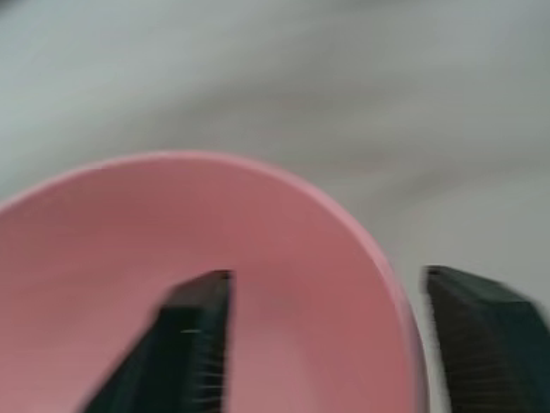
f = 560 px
1. Work out how far pixel (x=442, y=307) is from pixel (x=257, y=3). In metres, please. Just the number.
0.235
2. Report the depth value at pixel (x=399, y=89). In metres, please. Just the number.
0.232
3. How far off is pixel (x=86, y=174) from pixel (x=399, y=89), in metres? Just the number.
0.133
4. Compare the depth of pixel (x=86, y=174) and pixel (x=216, y=57). Which is farther?
pixel (x=216, y=57)
